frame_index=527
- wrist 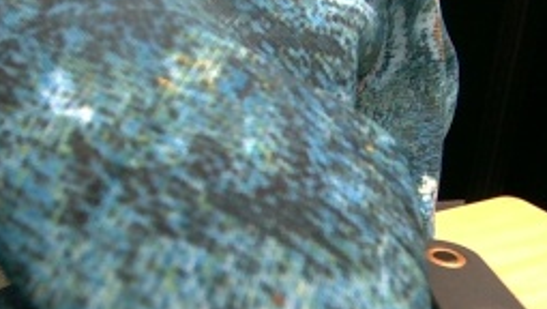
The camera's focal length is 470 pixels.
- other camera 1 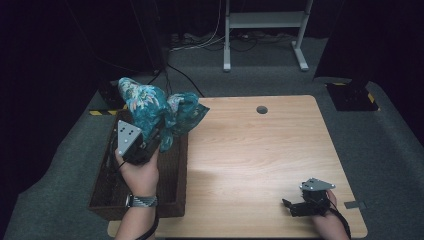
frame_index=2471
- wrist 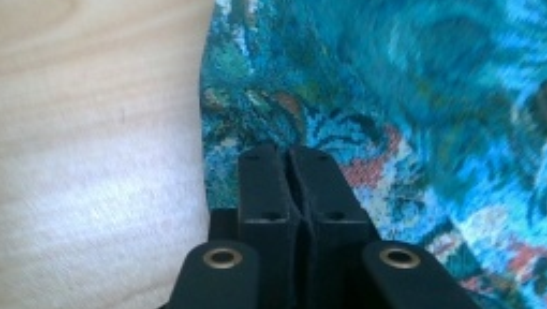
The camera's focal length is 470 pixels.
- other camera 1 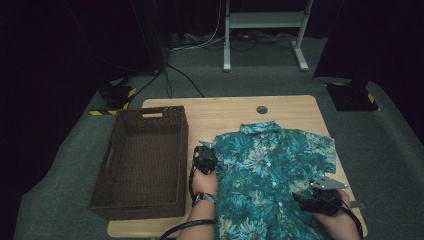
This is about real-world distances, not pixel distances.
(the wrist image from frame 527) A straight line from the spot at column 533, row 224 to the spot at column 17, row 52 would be seventy-four centimetres long.
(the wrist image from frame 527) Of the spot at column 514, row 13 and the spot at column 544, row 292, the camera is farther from the spot at column 514, row 13.
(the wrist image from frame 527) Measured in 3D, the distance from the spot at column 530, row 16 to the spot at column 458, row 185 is fifty-six centimetres.
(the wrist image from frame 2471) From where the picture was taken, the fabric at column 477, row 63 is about fourteen centimetres away.
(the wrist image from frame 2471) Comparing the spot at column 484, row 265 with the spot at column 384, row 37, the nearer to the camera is the spot at column 484, row 265.
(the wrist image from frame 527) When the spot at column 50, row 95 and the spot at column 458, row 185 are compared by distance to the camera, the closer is the spot at column 50, row 95.
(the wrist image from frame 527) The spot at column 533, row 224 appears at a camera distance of sixty-eight centimetres.
